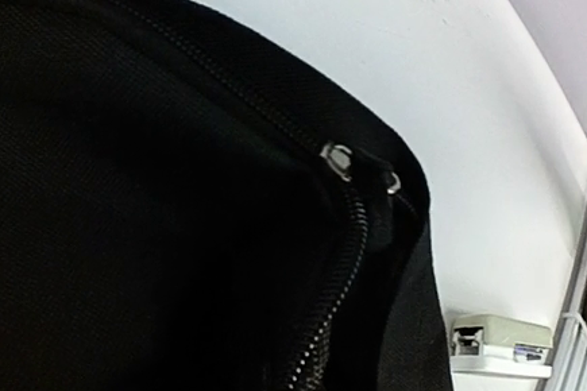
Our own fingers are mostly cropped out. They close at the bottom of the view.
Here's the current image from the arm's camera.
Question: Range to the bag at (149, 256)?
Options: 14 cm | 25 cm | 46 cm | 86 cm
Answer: 14 cm

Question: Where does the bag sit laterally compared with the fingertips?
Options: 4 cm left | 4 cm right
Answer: 4 cm left

